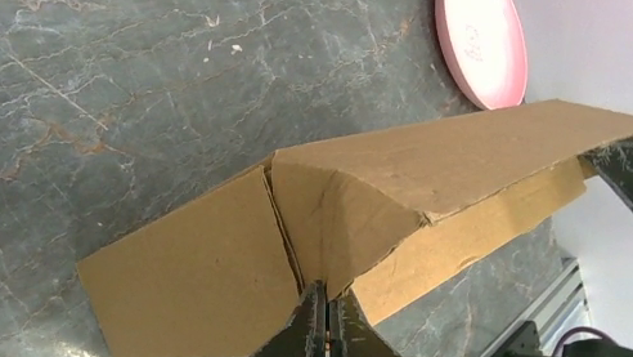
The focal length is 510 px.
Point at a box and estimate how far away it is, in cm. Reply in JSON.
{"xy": [382, 213], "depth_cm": 12.9}
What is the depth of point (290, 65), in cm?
40.8
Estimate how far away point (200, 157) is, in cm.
34.1
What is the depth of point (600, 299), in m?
0.810
